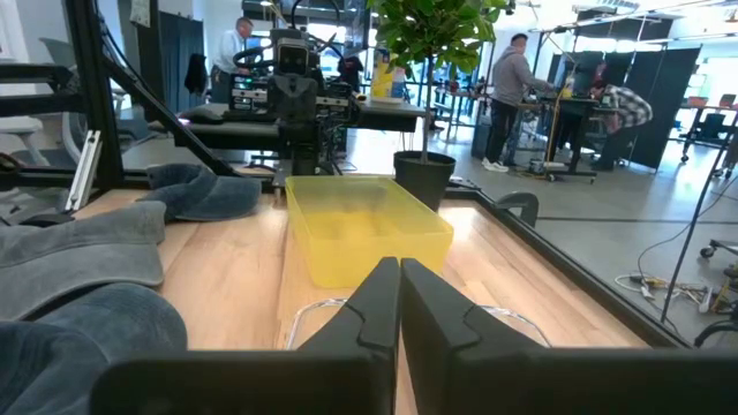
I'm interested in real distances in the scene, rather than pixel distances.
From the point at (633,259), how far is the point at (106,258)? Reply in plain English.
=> The 3D distance between the point at (633,259) and the point at (106,258) comes to 10.2 ft.
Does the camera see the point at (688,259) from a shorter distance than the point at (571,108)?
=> yes
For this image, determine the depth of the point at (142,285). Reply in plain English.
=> Along the camera's viewing axis, the point at (142,285) is 1.3 ft out.
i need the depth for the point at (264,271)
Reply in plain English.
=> In camera coordinates, the point at (264,271) has a depth of 1.5 ft.
